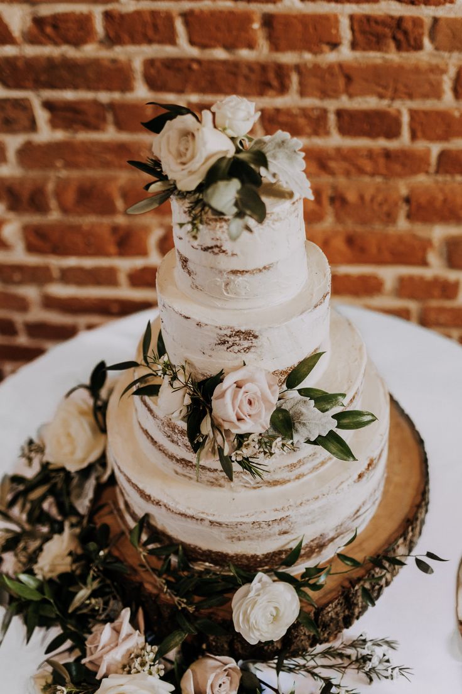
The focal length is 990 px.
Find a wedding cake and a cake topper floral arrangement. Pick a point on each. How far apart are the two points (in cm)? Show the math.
Wedding cake: at (246, 361), depth: about 98.8 cm
Cake topper floral arrangement: at (220, 164), depth: about 89.5 cm
Offset in the image plane: about 18.1 cm
Depth offset = 98.8 - 89.5 = 9.3 cm
Straight-line distance = sqrt(offset in the image plane^2 + depth offset^2) = sqrt(18.1^2 + 9.3^2) = 20.3 cm
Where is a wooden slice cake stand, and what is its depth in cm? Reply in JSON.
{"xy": [338, 589], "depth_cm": 109.4}
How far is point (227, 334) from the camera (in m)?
0.97
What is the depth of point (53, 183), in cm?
161.1
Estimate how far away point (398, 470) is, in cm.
123.9
